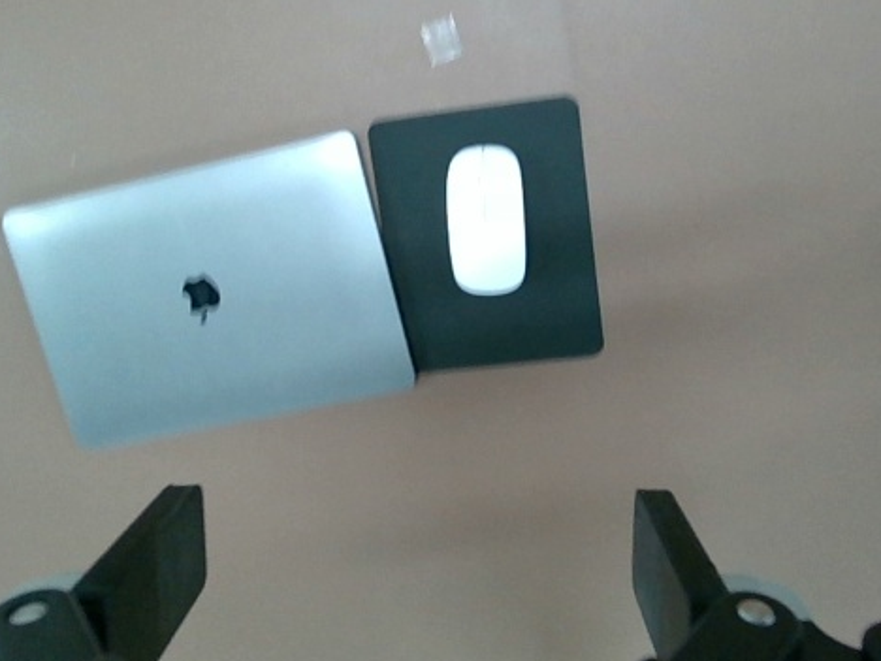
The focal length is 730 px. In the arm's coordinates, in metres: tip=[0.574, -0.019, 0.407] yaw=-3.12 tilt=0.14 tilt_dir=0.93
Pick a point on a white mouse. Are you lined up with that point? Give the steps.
White mouse: pixel (484, 185)
Where the gripper would land: (500, 205)
Error right in the image ≈ -0.012 m
Error up in the image ≈ 0.015 m
Image right, in the arm's axes = (cos(yaw), sin(yaw)) = (cos(-3.12), sin(-3.12)) = (-1.000, -0.022)
Image up, in the arm's axes = (-sin(yaw), cos(yaw)) = (0.022, -1.000)
Move = error right * image right + error up * image up = -0.012 * (-1.000, -0.022) + 0.015 * (0.022, -1.000) = (0.012, -0.015) m
Goal = tip + move = (0.574, -0.019) + (0.012, -0.015) = (0.586, -0.034) m
Length of the move = sqrt(0.012^2 + (-0.015)^2) = 0.019 m
Lined up (within 0.02 m)? 0.019 < 0.02, so yes
